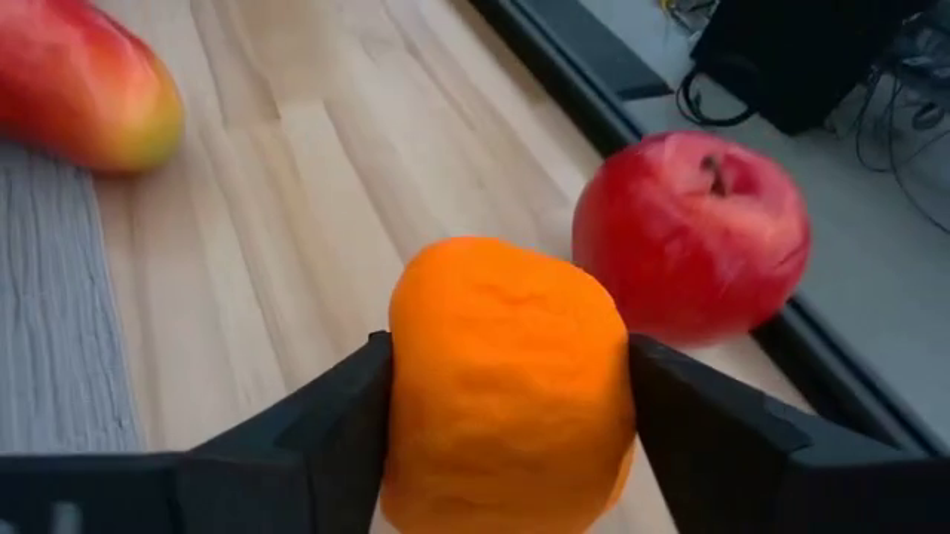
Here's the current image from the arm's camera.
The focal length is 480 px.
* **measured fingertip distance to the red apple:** 0.078 m
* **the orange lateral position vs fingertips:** Left 0.004 m
